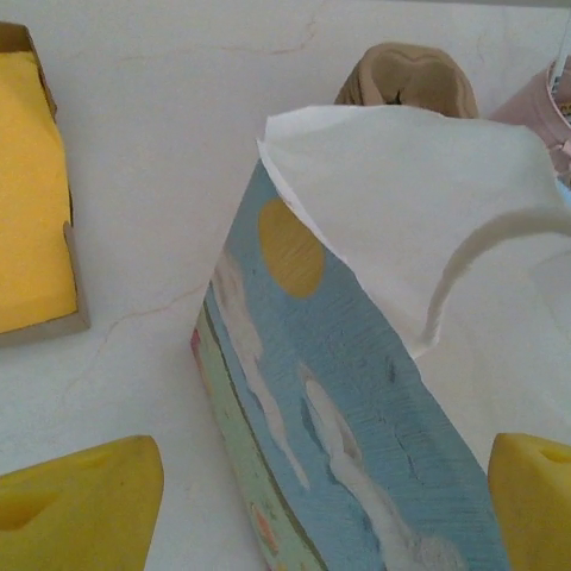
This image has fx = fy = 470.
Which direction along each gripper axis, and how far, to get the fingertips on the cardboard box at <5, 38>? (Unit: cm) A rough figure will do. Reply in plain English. 22 centimetres to the left, 9 centimetres up and 29 centimetres forward, relative to the hand.
